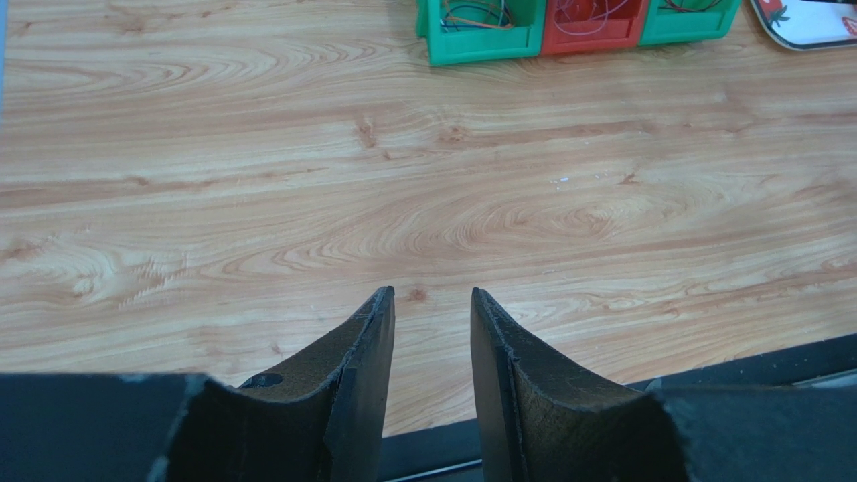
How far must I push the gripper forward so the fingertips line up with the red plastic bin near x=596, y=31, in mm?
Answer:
395 mm
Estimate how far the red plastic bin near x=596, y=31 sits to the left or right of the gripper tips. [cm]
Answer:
right 17.2 cm
